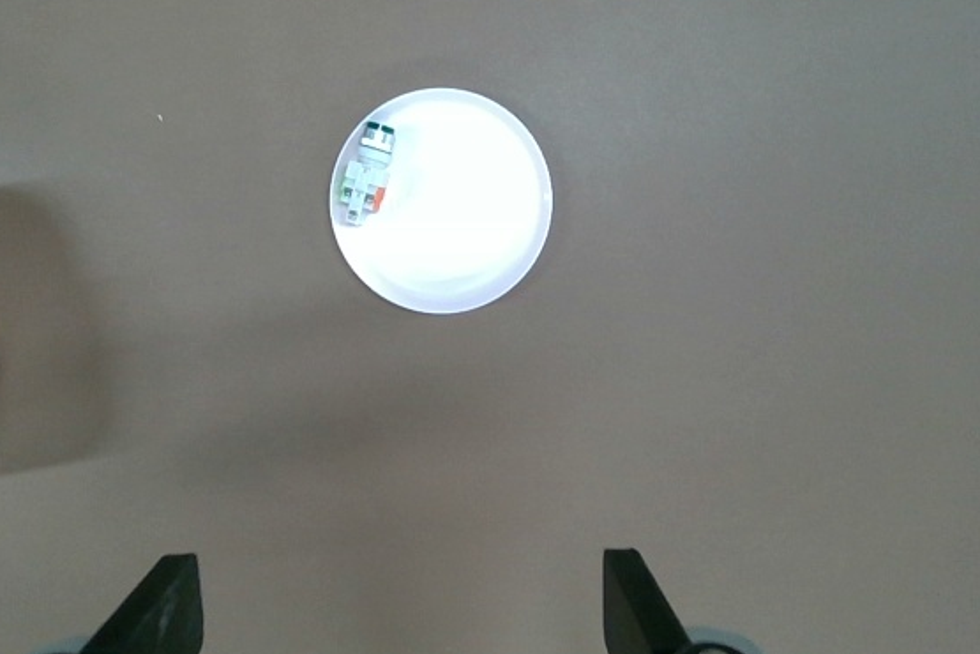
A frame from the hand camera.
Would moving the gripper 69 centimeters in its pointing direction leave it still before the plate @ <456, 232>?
no
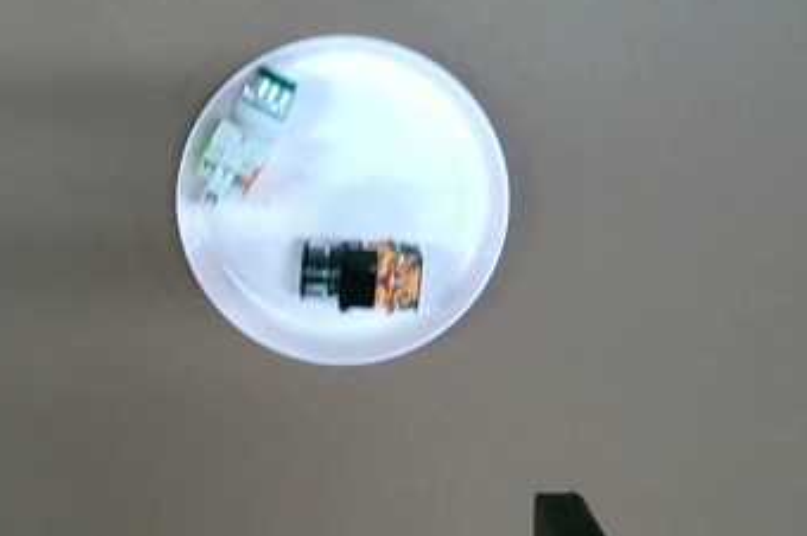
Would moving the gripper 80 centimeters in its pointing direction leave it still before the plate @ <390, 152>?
no
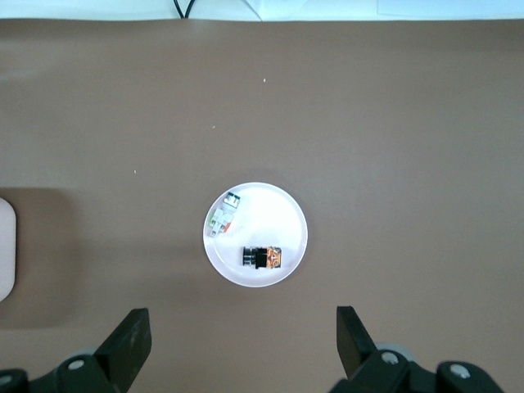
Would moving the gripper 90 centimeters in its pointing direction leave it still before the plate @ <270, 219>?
no
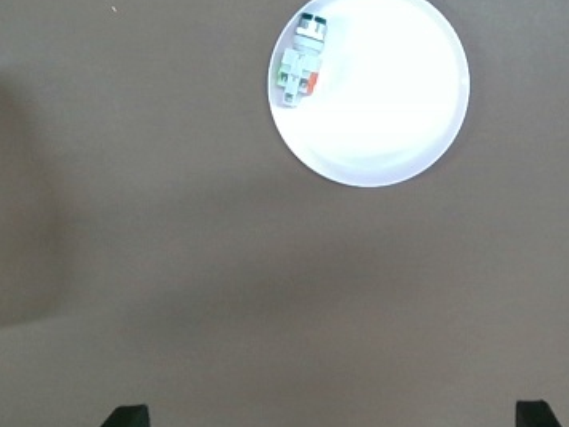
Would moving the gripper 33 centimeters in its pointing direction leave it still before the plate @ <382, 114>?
yes
